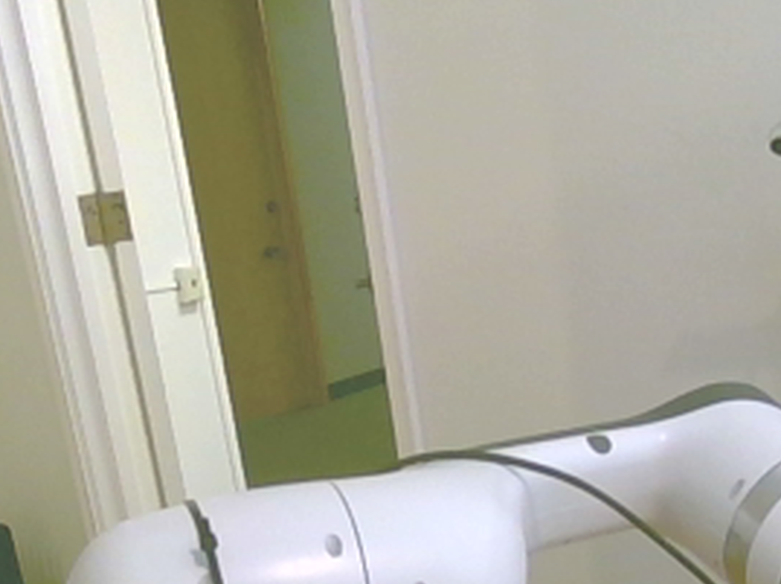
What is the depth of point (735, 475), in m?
0.58
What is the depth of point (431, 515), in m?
0.46
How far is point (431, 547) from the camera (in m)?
0.45
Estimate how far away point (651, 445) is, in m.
0.62
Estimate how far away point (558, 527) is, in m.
0.60
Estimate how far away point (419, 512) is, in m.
0.46
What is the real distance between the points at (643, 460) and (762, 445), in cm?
6.4
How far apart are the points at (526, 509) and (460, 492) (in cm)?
9.3
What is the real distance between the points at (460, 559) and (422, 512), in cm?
2.5
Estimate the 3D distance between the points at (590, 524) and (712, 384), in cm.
11.1
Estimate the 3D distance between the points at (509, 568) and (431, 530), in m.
0.04
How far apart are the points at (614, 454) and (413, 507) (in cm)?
17.8
